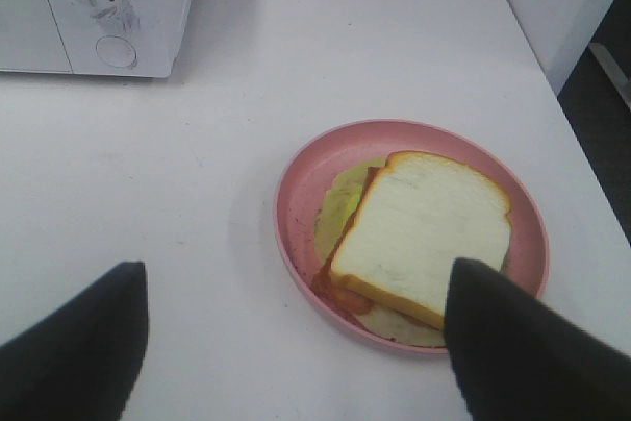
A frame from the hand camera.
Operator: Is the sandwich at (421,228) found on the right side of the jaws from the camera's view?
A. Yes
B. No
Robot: A
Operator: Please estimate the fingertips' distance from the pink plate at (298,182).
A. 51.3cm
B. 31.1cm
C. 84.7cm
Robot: B
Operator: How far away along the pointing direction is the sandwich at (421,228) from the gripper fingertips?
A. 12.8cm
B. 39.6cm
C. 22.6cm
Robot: C
